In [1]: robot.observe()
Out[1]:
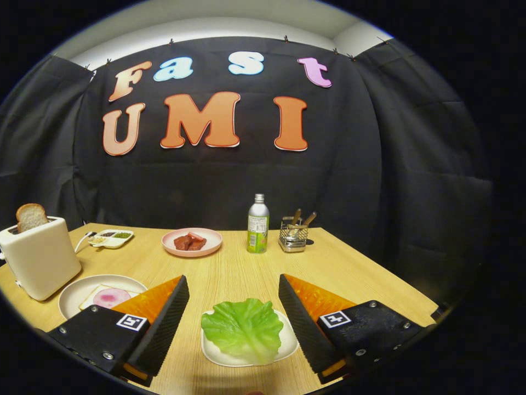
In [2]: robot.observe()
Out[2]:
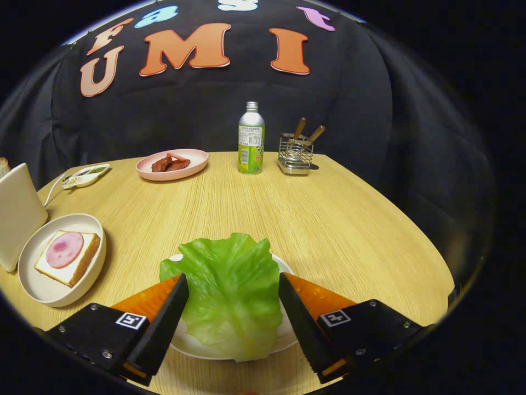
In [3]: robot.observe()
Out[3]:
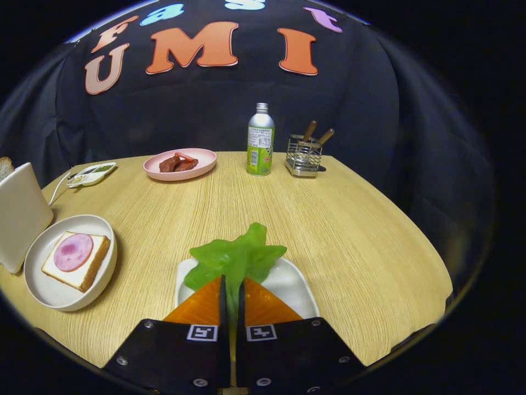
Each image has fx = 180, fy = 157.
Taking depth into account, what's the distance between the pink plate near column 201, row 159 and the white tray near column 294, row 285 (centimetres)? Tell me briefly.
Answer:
49.8 cm
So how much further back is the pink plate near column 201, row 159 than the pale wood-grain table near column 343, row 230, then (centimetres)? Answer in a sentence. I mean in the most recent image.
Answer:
It's 24.7 cm deeper.
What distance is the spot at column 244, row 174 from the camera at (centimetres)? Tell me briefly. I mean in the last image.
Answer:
47.8 cm.
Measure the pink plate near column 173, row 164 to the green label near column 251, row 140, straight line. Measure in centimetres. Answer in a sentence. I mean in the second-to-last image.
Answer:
It's about 22.8 cm.
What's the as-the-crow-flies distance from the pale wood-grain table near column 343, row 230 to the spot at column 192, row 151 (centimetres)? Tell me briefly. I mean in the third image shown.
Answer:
50.8 cm
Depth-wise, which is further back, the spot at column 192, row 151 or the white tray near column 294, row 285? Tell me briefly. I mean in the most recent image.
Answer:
Farther: the spot at column 192, row 151
